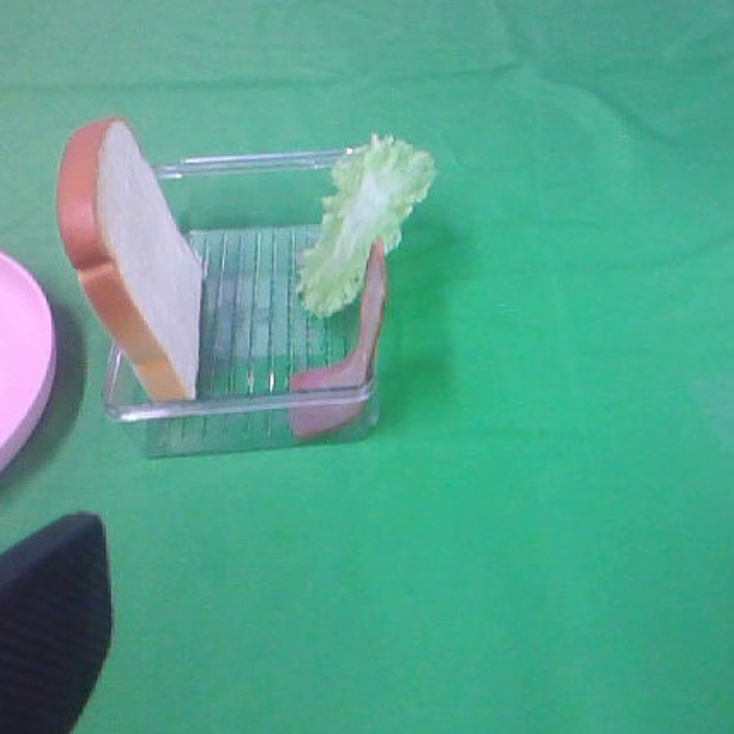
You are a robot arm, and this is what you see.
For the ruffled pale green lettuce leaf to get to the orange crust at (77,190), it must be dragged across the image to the left.
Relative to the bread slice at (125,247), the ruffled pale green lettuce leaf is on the right in the image.
